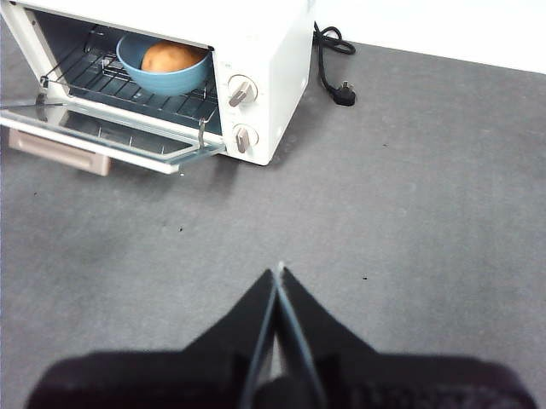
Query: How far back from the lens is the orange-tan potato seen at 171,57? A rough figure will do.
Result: 19in
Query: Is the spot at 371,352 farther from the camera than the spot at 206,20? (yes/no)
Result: no
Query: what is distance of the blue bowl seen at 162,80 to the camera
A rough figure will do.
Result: 18in
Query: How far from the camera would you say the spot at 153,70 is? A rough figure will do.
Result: 19in
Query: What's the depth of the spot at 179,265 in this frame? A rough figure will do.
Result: 19in
